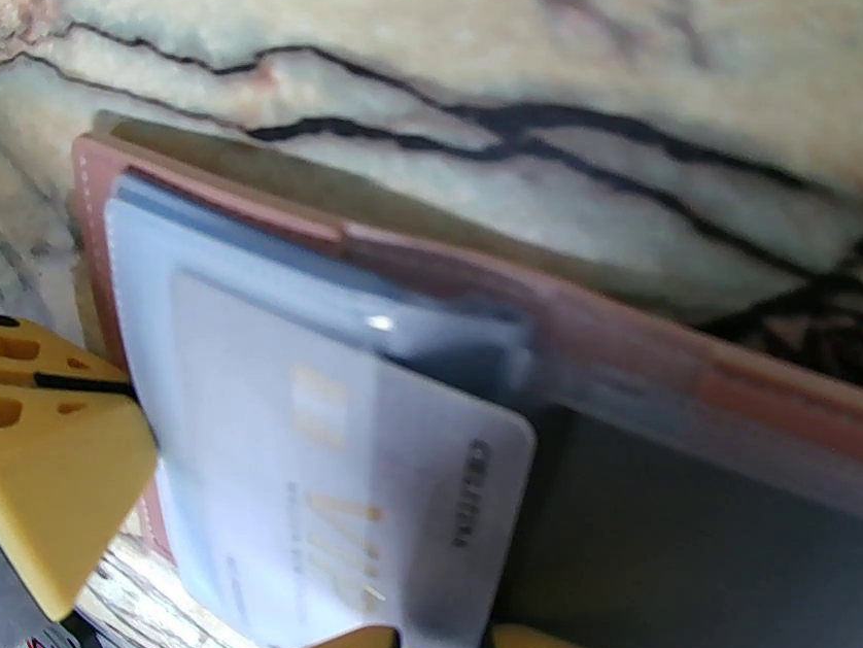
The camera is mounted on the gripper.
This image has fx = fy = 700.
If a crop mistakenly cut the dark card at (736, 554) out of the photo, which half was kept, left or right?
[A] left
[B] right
A
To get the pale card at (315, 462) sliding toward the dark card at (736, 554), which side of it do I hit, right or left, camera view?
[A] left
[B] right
A
